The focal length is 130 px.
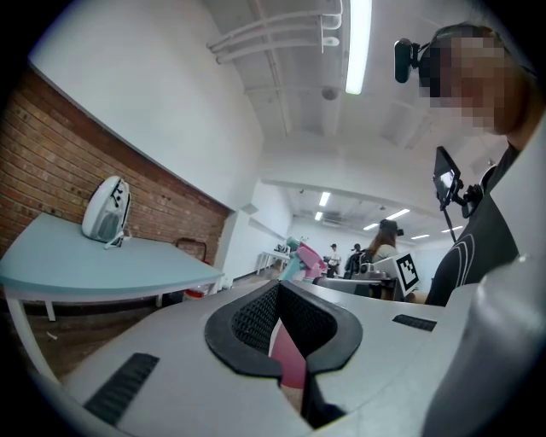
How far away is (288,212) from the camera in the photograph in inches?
236.54

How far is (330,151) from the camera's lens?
6.956ft

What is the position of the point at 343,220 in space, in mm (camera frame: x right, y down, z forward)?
(3262, 149, 5746)

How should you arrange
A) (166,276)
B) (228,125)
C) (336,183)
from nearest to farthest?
(166,276), (228,125), (336,183)

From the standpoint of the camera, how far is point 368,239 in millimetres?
5538

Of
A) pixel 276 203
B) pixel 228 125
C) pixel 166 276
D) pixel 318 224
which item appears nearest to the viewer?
pixel 166 276

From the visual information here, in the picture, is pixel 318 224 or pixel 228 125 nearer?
pixel 228 125

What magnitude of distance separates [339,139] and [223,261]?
10.069 feet

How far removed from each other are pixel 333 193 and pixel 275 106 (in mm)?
1800

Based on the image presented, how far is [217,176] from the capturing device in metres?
1.556

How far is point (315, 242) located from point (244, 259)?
4040mm

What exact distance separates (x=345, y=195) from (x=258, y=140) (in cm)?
195.9

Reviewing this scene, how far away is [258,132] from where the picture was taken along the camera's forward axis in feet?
7.280

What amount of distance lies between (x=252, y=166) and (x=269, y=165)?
1.022 feet

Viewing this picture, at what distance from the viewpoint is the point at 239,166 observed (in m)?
1.955

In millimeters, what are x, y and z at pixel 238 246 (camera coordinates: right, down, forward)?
(-675, 528, 2282)

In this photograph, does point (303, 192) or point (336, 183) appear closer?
point (336, 183)

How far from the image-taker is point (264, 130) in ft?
7.639

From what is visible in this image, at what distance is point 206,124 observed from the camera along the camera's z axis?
116.9cm

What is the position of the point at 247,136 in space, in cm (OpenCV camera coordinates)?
(-46.8, -139.5, 196.4)

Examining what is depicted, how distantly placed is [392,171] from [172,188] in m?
3.251

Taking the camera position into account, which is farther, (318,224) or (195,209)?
(318,224)

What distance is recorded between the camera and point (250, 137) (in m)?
2.037
